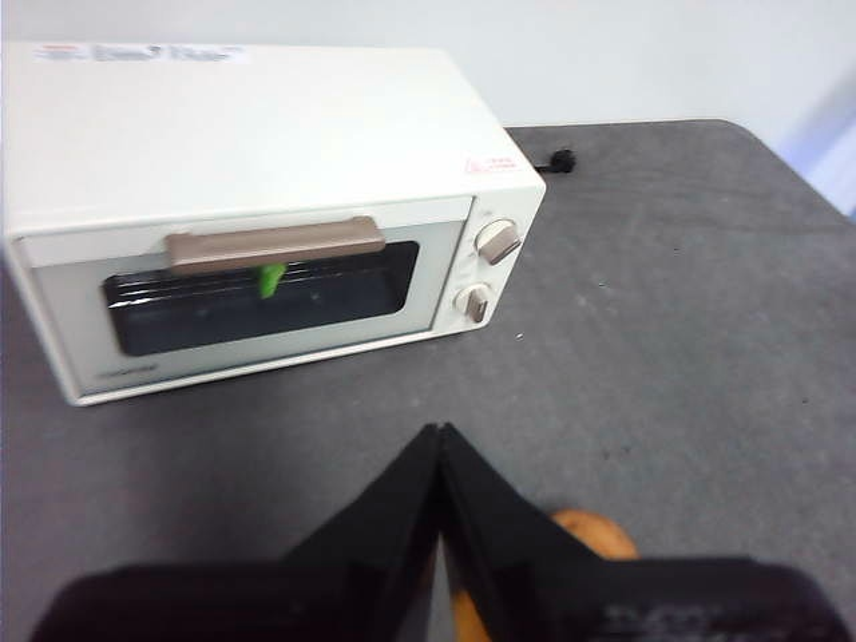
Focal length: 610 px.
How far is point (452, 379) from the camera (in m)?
0.592
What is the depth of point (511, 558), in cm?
7.7
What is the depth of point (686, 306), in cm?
73.9
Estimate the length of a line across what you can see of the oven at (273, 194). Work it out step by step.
True size: about 27.2 cm
Edge pixels: (270, 368), (276, 47)
Apparent size = sqrt((276 - 270)^2 + (368 - 47)^2) = 321 px
